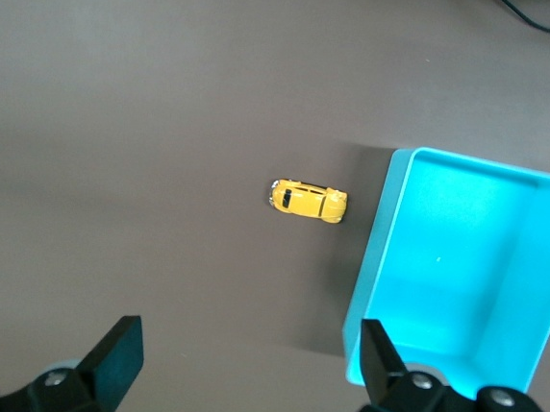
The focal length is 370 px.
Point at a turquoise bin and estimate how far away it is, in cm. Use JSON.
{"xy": [474, 252], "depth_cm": 55.9}
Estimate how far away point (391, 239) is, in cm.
55.6
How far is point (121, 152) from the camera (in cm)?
53.0
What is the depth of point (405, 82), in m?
0.51
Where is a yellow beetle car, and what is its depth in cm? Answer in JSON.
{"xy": [294, 197], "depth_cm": 51.2}
